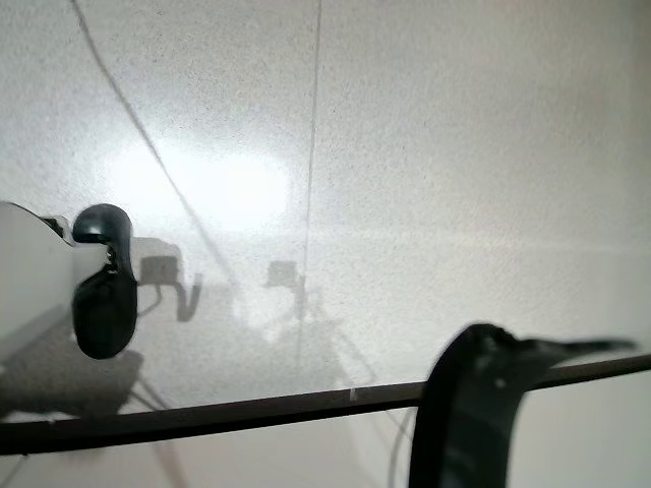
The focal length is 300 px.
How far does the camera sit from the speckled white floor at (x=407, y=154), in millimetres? 207 mm
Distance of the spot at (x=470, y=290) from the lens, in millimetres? 221 mm
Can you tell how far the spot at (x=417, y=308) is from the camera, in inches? 8.3 in
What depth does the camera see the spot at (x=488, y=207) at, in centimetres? 22.4 cm
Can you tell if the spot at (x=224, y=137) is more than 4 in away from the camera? yes
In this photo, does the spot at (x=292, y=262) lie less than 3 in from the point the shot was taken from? no
